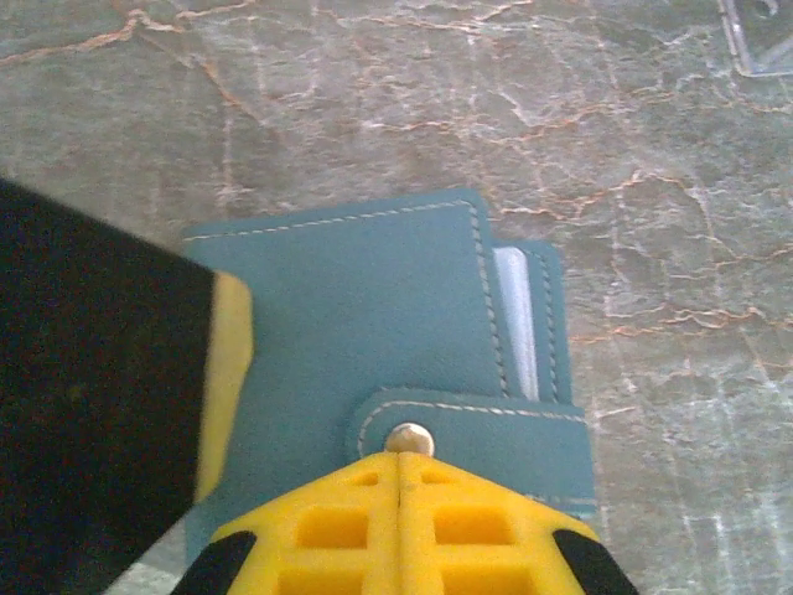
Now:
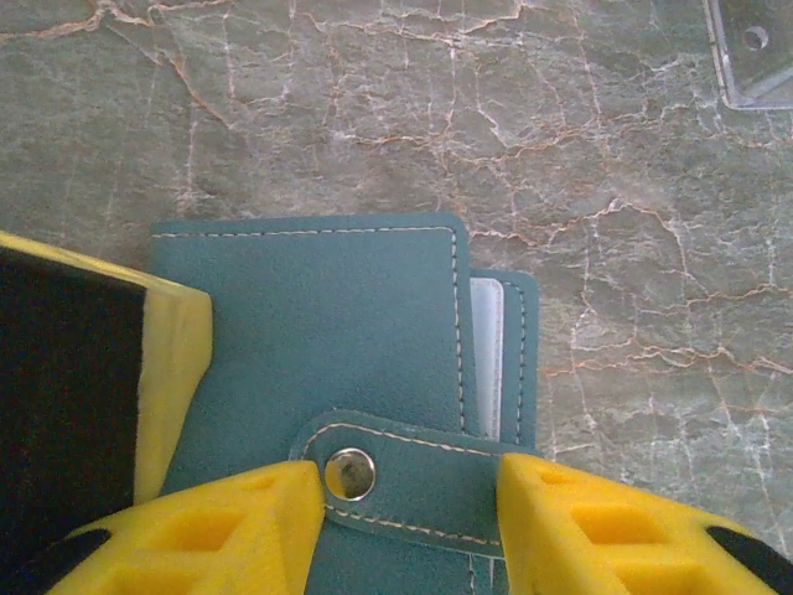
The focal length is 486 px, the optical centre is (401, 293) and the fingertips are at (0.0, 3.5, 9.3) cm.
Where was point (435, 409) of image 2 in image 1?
[475, 375]
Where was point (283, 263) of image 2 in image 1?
[315, 251]
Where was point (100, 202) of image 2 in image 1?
[145, 202]
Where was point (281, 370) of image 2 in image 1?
[325, 352]
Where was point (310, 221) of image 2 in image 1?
[335, 209]
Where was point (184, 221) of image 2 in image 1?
[219, 219]
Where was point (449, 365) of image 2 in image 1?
[484, 332]
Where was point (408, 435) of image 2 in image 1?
[459, 404]
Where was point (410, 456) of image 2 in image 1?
[463, 422]
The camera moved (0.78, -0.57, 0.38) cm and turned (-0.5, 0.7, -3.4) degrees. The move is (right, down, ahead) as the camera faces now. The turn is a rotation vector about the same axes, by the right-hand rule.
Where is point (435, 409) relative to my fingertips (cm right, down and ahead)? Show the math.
In image 1: (475, 375)
Lens distortion: small
Corrected for the turn = (475, 375) rotated by (0.5, -0.7, 3.4) degrees = (464, 375)
Parallax in y = 375 − 409 = -34 px
Pixels from centre = 375 − 293 = 82 px
Depth = (focal length × move down − pixels from centre × move ahead) ÷ parallax = (486 × (-0.57) − 82 × 0.38) ÷ (-34) = (-277.02 − 31.16) ÷ (-34) = -308.18 ÷ (-34) = 9.1 cm
Right of the camera = (x − centre x) × depth ÷ focal length = (435 − 401) × 9.1 ÷ 486 = 0.6 cm
Down from the camera = (y − centre y) × depth ÷ focal length = (409 − 293) × 9.1 ÷ 486 = 2.2 cm
Offset = (right, down, depth) − fingertips = (0.6, 2.2, 9.1) − (0.0, 3.5, 9.3) = (0.6, -1.3, -0.2) cm
Would the fingertips close on that exact spot? maybe
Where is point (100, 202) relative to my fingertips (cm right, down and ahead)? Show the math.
In image 1: (145, 202)
Lens distortion: small
Corrected for the turn = (145, 202) rotated by (0.5, -0.7, 3.4) degrees = (143, 182)
Parallax in x = 143 − 100 = 43 px
Pixels from centre = 143 − 401 = -258 px
Depth = (focal length × move right − pixels from centre × move ahead) ÷ parallax = (486 × 0.78 − (-258) × 0.38) ÷ 43 = (379.08 − (-98.04)) ÷ 43 = 477.12 ÷ 43 = 11.1 cm
Right of the camera = (x − centre x) × depth ÷ focal length = (100 − 401) × 11.1 ÷ 486 = -6.9 cm
Down from the camera = (y − centre y) × depth ÷ focal length = (202 − 293) × 11.1 ÷ 486 = -2.1 cm
Offset = (right, down, depth) − fingertips = (-6.9, -2.1, 11.1) − (0.0, 3.5, 9.3) = (-6.9, -5.6, 1.8) cm
Would the fingertips close on that exact spot? no
